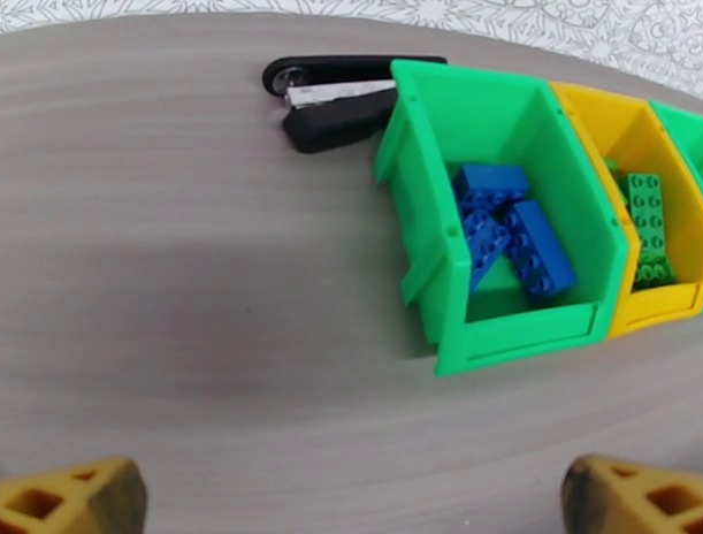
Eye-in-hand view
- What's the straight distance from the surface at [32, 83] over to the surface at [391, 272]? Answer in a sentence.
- The surface at [391, 272] lies at a distance from the surface at [32, 83] of about 33.6cm.
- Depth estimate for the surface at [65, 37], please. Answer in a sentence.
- The surface at [65, 37] sits 34.6cm from the camera.
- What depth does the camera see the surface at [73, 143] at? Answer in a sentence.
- The surface at [73, 143] lies at roughly 29.5cm from the camera.
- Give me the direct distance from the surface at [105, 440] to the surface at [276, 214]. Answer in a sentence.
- From the surface at [105, 440] to the surface at [276, 214] it is 17.3cm.
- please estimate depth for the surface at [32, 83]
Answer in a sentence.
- The surface at [32, 83] sits 31.4cm from the camera.
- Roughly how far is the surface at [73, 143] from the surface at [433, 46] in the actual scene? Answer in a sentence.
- In the real scene, the surface at [73, 143] and the surface at [433, 46] are separated by 33.1cm, point to point.
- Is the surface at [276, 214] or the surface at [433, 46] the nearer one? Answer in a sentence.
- The surface at [276, 214] and the surface at [433, 46] differ in depth, and the closer of them is the surface at [276, 214].
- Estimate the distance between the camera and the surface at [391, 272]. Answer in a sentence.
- The range from the camera to the surface at [391, 272] is 29.9cm.
